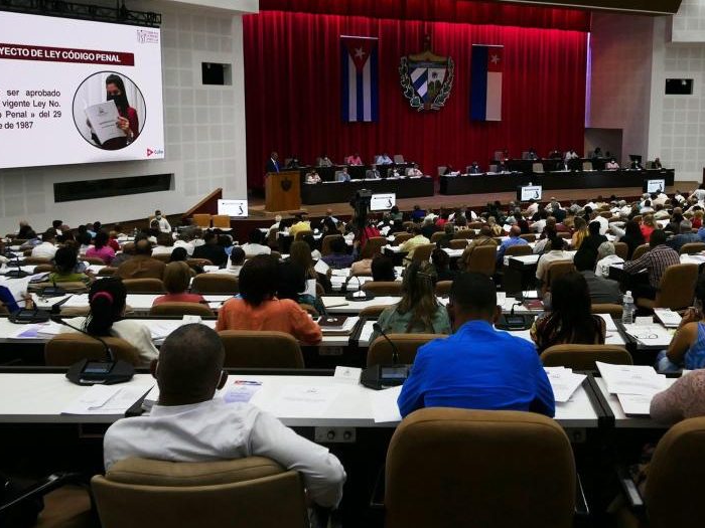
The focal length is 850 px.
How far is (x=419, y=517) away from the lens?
222 centimetres

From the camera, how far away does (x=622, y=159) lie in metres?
23.4

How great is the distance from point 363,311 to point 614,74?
2026 centimetres

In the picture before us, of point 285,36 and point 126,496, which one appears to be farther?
point 285,36

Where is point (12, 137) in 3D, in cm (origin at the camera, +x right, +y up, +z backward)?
(-500, 187, -1280)

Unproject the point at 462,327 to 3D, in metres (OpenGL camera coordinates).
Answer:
(0.36, -0.21, -2.76)

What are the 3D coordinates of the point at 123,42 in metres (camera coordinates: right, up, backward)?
(-3.81, 3.69, -14.36)

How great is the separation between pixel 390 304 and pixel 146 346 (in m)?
1.88

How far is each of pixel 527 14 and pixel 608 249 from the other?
15143 mm

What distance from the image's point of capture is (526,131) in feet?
75.7

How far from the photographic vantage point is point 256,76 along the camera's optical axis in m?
19.0

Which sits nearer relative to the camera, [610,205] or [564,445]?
[564,445]

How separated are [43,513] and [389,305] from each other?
2.81 metres

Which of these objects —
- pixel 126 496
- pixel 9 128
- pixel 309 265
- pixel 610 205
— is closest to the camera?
pixel 126 496

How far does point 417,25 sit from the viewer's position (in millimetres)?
20989

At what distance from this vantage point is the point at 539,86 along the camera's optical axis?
22920 millimetres

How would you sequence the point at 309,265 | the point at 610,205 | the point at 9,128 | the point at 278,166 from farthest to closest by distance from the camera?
1. the point at 278,166
2. the point at 610,205
3. the point at 9,128
4. the point at 309,265

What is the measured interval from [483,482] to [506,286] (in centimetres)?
674

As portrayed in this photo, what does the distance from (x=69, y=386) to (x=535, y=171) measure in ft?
59.4

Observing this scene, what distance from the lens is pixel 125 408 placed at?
114 inches

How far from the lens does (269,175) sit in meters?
16.3

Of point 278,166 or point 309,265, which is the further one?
point 278,166

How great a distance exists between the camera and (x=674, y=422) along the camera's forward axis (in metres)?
2.62
